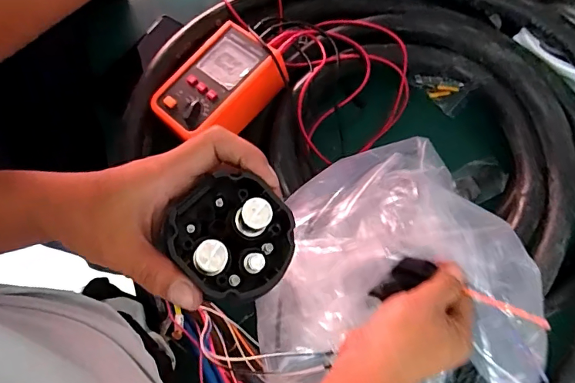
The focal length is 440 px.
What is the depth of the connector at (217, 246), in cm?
25.0
